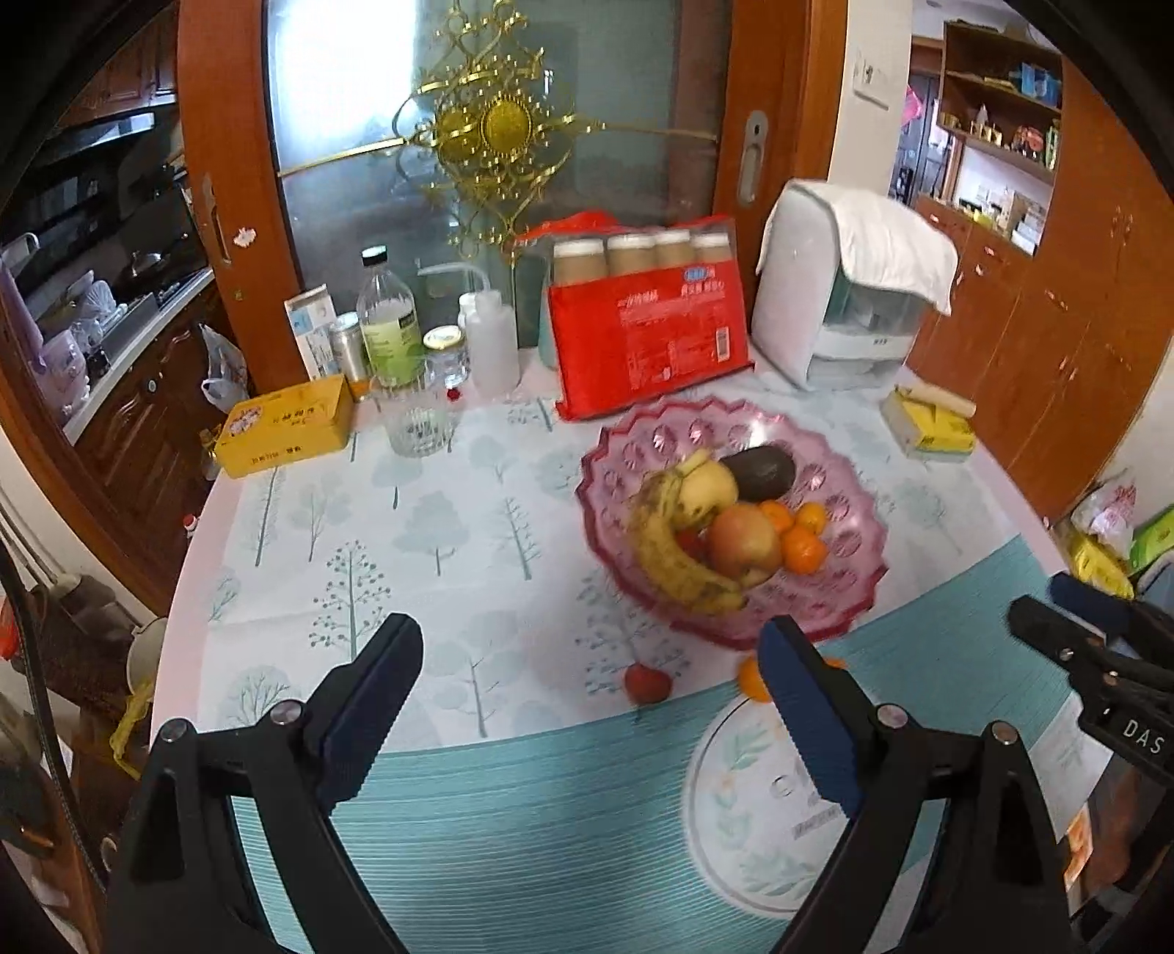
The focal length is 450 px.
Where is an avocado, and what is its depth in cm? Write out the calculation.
Location: (764, 472)
Endpoints: (752, 447), (771, 499)
Apparent size = √((771 − 752)² + (499 − 447)²) = 55 px
True size ≈ 5.1 cm
Distance = focal length × true size ÷ apparent size = 450 × 5.1 ÷ 55 = 41.7 cm
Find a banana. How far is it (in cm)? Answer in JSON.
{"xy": [670, 568], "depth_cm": 31.4}
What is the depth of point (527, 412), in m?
0.532
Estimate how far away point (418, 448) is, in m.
0.470
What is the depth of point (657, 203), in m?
0.552
